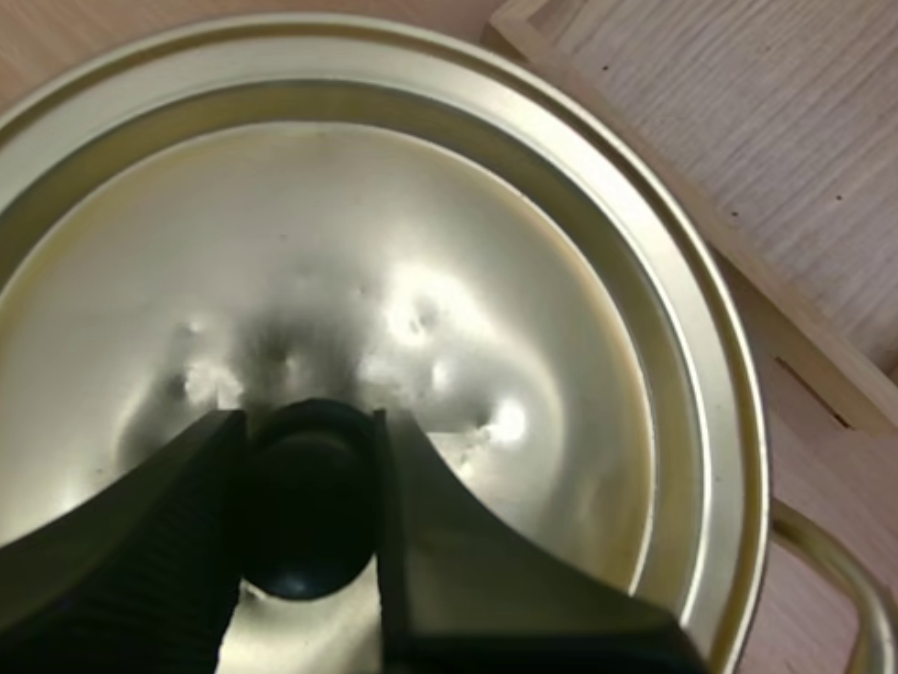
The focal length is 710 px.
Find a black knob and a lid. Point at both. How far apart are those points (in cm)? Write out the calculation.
Black knob: at (308, 541), depth ≈ 11.6 cm
Lid: at (338, 248), depth ≈ 14.3 cm
Gap in the image plane ≈ 4.8 cm
Depth gap = 14.3 - 11.6 = 2.7 cm
Straight-line distance = √(gap in the image plane² + depth gap²) = √(4.8² + 2.7²) = 5.5 cm
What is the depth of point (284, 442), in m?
0.12
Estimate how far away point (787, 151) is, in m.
0.21
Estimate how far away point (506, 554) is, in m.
0.07
